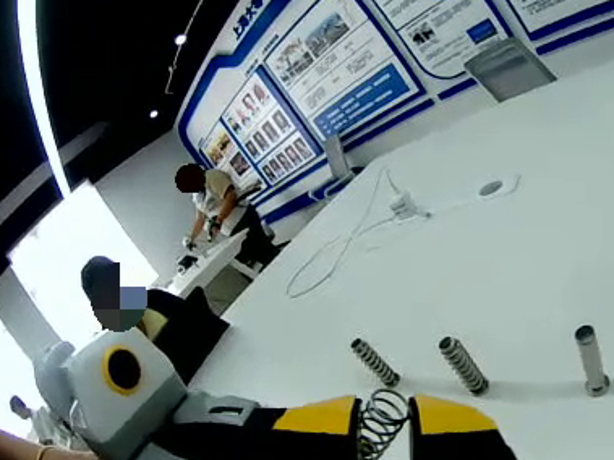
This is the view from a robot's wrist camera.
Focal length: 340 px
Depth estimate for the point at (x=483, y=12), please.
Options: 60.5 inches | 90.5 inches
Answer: 60.5 inches
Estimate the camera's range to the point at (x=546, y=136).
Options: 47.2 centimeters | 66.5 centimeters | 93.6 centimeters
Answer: 47.2 centimeters
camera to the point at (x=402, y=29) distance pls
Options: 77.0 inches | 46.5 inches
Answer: 77.0 inches
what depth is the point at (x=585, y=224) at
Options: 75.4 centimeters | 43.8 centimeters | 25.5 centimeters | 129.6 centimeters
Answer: 25.5 centimeters
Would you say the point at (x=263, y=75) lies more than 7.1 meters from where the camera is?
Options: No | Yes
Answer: No
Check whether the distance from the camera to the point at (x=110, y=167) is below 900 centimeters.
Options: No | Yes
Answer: Yes
